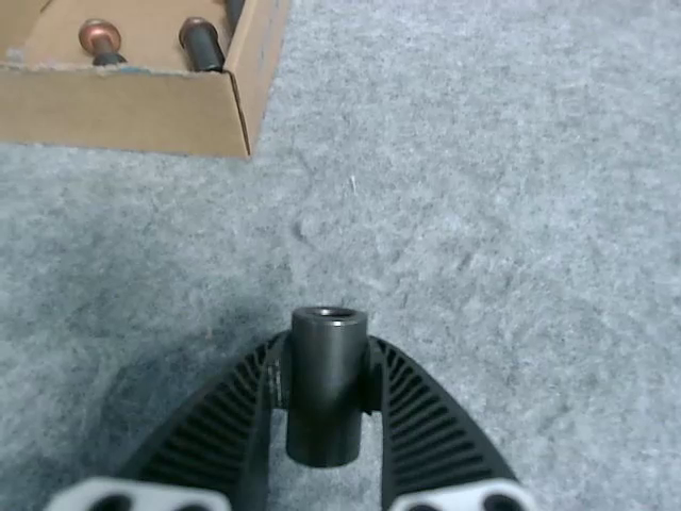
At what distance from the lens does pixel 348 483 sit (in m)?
0.16

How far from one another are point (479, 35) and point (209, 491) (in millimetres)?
286

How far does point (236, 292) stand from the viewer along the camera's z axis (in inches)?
7.66

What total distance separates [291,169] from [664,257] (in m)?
0.17

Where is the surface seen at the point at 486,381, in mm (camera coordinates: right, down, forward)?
(49, 46, 177)

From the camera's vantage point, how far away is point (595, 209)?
21.9cm

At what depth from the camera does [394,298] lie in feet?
0.64

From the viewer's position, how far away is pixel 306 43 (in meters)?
0.28

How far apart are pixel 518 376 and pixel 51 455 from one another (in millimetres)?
165

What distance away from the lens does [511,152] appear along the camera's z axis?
9.33 inches

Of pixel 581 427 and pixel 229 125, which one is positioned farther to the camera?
pixel 229 125

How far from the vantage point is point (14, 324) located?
0.18 m

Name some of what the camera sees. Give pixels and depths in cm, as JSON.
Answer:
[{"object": "black cylindrical sleeve", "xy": [325, 399], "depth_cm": 11.4}]

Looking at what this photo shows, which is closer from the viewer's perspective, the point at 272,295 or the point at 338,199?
the point at 272,295

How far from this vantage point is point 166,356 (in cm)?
18.0

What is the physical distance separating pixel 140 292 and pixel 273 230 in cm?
5.9

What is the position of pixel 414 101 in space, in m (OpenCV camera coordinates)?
(0.033, -0.082, 0.256)

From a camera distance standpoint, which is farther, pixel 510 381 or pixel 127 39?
pixel 127 39
